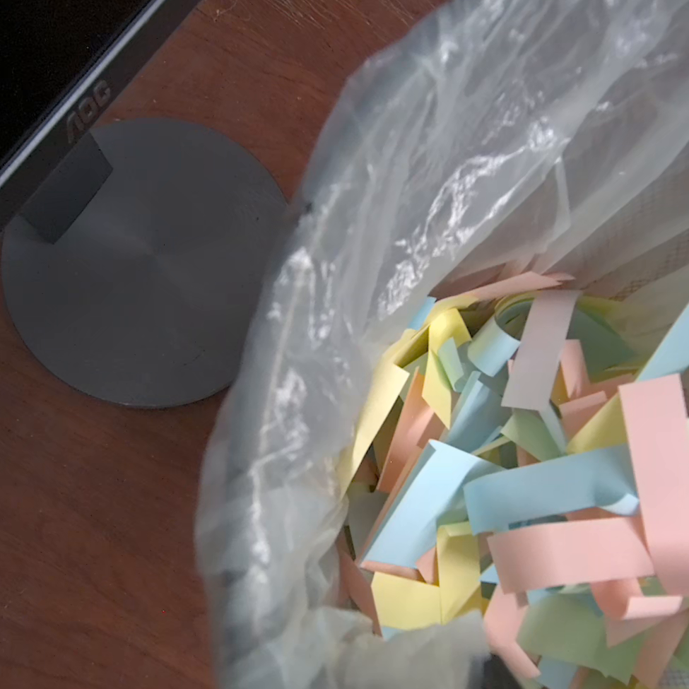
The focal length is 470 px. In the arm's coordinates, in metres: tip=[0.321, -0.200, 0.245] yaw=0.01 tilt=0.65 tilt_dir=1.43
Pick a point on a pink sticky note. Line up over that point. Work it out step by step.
Pink sticky note: at (688, 573)
Where the gripper would land: (351, 569)
Gap right in the image ~ 0.110 m
Gap up in the image ~ 0.004 m
Image right, in the arm's axes = (cos(yaw), sin(yaw)) = (cos(0.01), sin(0.01)) = (1.000, 0.010)
Image up, in the arm's axes = (-sin(yaw), cos(yaw)) = (-0.010, 1.000)
Move = gap right * image right + gap up * image up = 0.110 * (1.000, 0.010) + 0.004 * (-0.010, 1.000) = (0.110, 0.005) m
New position = tip + move = (0.321, -0.200) + (0.110, 0.005) = (0.431, -0.195) m
Length of the move = sqrt(0.110**2 + 0.005**2) = 0.110 m
Lined up before the move (within 0.02 m)? 0.110 >= 0.02, so no
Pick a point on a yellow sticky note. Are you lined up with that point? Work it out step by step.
Yellow sticky note: at (405, 599)
Where the gripper would land: (351, 569)
Gap right in the image ~ 0.022 m
Gap up in the image ~ -0.012 m
Image right, in the arm's axes = (cos(yaw), sin(yaw)) = (cos(0.01), sin(0.01)) = (1.000, 0.010)
Image up, in the arm's axes = (-sin(yaw), cos(yaw)) = (-0.010, 1.000)
Move = gap right * image right + gap up * image up = 0.022 * (1.000, 0.010) + (-0.012) * (-0.010, 1.000) = (0.022, -0.012) m
New position = tip + move = (0.321, -0.200) + (0.022, -0.012) = (0.343, -0.212) m
Length of the move = sqrt(0.022**2 + (-0.012)**2) = 0.025 m
Lined up (within 0.02 m)? 0.025 >= 0.02, so no
